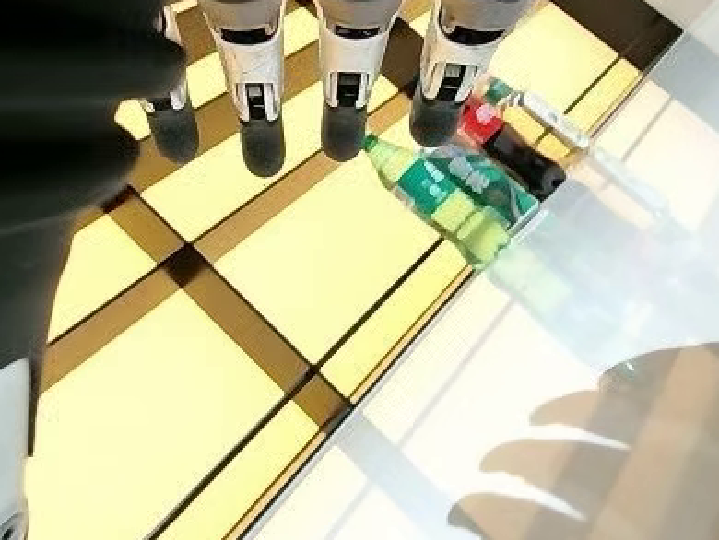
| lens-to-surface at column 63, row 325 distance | 533 millimeters |
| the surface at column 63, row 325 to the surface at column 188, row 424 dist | 158 millimeters |
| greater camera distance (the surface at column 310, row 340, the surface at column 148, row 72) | the surface at column 310, row 340 |
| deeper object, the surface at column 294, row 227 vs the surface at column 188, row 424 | the surface at column 294, row 227 |
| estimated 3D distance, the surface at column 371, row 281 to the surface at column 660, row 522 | 515 millimeters |
